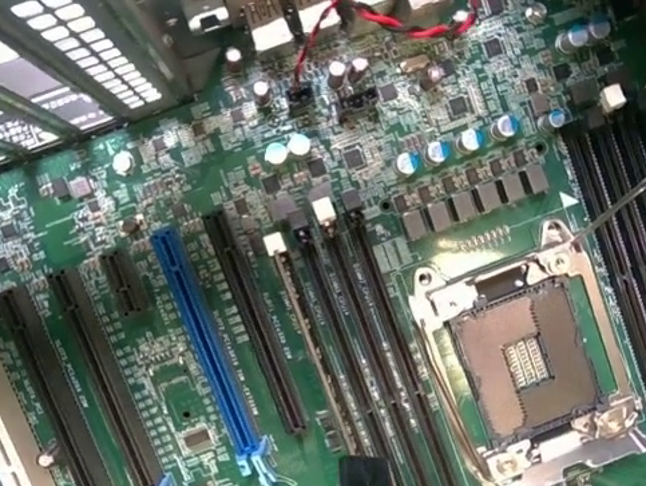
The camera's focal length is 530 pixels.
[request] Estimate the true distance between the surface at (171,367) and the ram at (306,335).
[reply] 0.055 meters
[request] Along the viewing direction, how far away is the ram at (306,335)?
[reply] 0.207 meters
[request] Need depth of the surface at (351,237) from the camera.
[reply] 0.211 meters
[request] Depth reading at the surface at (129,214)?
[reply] 0.206 meters
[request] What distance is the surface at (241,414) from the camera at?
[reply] 0.199 meters
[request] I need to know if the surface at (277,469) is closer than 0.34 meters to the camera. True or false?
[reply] True
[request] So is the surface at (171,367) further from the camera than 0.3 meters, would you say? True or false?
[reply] False
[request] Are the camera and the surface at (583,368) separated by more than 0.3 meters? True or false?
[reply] False
